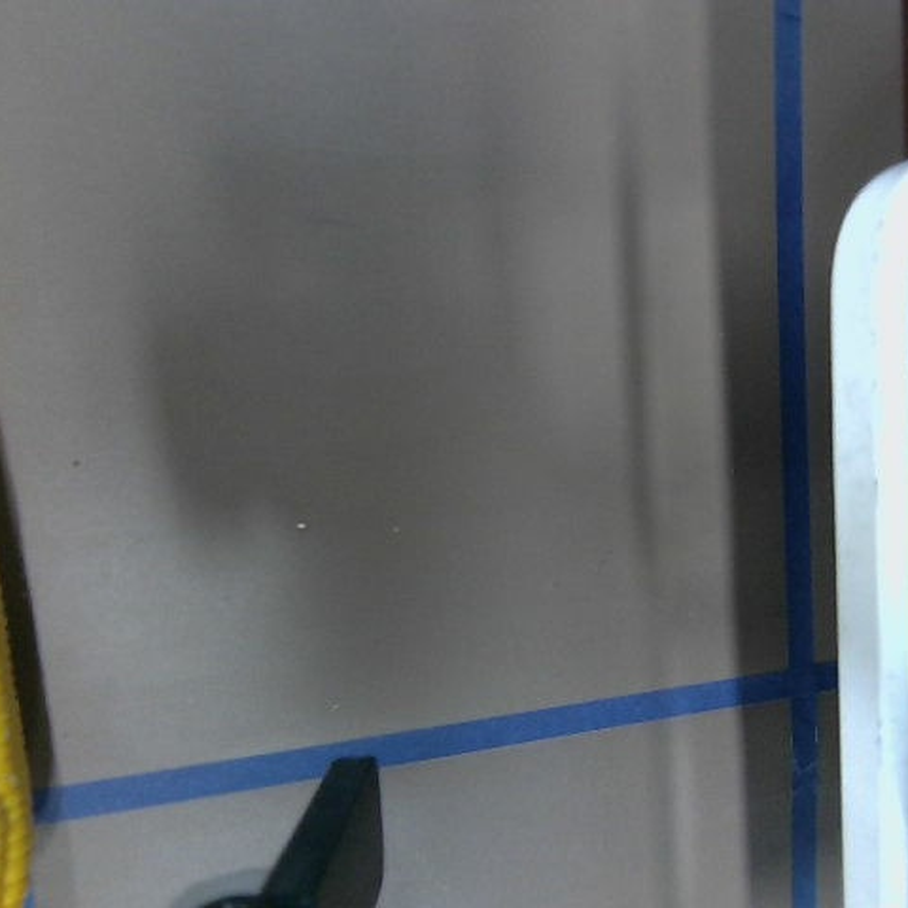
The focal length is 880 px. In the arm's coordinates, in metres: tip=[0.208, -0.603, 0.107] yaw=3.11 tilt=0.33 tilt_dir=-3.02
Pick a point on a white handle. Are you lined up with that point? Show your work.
White handle: pixel (880, 246)
Where the gripper would land: (495, 624)
Gap right in the image ~ 0.023 m
Gap up in the image ~ 0.089 m
Image right, in the arm's axes = (cos(yaw), sin(yaw)) = (cos(3.11), sin(3.11)) = (-1.000, 0.032)
Image up, in the arm's axes = (-sin(yaw), cos(yaw)) = (-0.032, -1.000)
Move = gap right * image right + gap up * image up = 0.023 * (-1.000, 0.032) + 0.089 * (-0.032, -1.000) = (-0.026, -0.088) m
New position = tip + move = (0.208, -0.603) + (-0.026, -0.088) = (0.182, -0.691) m
Length of the move = sqrt((-0.026)**2 + (-0.088)**2) = 0.092 m
Lined up (within 0.02 m)? 0.092 >= 0.02, so no
